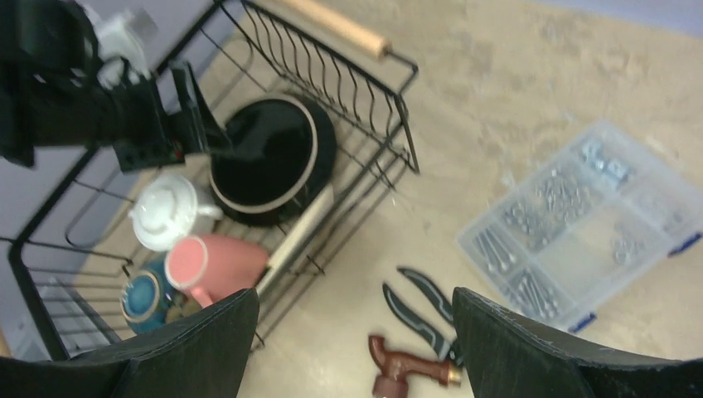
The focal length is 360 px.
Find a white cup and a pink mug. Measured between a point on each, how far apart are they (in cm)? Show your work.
White cup: pixel (174, 211), depth ≈ 47.7 cm
Pink mug: pixel (215, 263), depth ≈ 38.8 cm
Offset across the image ≈ 10.5 cm
Depth offset = 47.7 - 38.8 = 8.9 cm
Total distance = √(offset across the image² + depth offset²) = √(10.5² + 8.9²) = 13.8 cm
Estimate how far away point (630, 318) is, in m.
0.35
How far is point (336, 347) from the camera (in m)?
0.44
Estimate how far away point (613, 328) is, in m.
0.35
